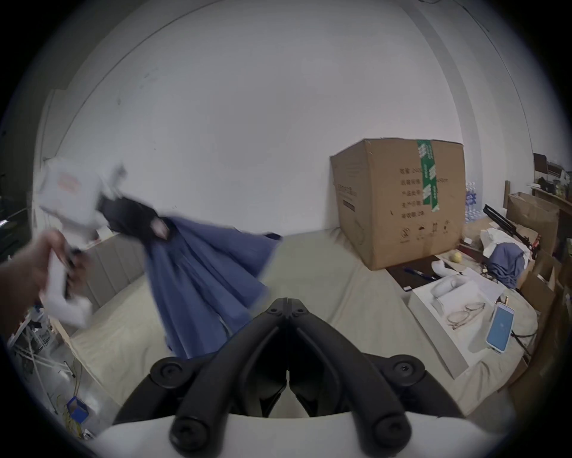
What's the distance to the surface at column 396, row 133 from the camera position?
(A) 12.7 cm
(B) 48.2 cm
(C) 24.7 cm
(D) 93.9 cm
(D)
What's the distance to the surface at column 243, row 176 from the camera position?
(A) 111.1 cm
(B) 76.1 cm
(A)
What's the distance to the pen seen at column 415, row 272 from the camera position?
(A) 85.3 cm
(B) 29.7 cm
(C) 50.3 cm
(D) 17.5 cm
(C)
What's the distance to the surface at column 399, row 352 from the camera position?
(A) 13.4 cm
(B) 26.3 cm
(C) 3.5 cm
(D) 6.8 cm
(B)
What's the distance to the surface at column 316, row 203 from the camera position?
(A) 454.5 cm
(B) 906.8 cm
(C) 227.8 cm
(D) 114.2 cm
(D)
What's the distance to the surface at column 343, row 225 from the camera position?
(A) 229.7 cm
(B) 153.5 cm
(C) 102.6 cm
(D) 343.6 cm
(C)
